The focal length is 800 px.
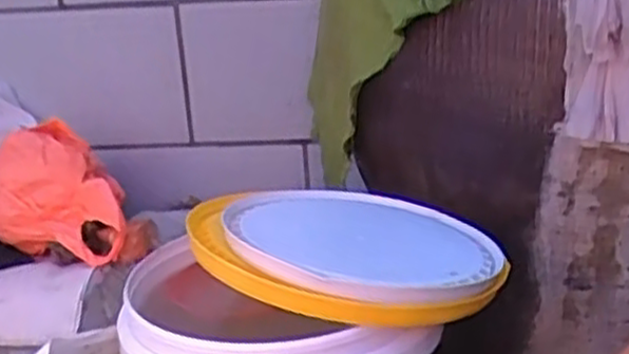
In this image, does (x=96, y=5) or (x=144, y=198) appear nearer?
(x=96, y=5)

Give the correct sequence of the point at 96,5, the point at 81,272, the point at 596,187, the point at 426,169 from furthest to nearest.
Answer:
1. the point at 96,5
2. the point at 81,272
3. the point at 426,169
4. the point at 596,187

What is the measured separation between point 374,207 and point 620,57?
0.296m

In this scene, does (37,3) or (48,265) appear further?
(37,3)

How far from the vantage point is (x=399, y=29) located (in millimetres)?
792

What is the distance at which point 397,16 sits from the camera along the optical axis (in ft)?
2.562

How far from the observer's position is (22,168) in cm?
124.6

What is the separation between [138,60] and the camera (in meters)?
1.456

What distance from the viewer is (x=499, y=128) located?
785 mm

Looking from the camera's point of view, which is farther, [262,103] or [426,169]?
[262,103]

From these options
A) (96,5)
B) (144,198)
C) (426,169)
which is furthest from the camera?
(144,198)

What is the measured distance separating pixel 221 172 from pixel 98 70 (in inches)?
11.53

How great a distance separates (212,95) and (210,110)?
30 millimetres

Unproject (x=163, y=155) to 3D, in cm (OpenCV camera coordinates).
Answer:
(-28.9, -4.0, 153.4)

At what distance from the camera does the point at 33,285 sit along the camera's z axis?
1.190 meters

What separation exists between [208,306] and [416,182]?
274mm

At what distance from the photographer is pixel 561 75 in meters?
0.736

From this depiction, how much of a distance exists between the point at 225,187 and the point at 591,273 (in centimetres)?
84.7

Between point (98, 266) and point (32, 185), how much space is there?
6.90 inches

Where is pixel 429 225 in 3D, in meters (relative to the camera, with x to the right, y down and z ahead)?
(0.119, 0.051, 0.829)

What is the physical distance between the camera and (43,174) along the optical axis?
1.249 m

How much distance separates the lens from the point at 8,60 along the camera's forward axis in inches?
58.96

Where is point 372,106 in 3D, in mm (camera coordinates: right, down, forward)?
(63, -77, 866)
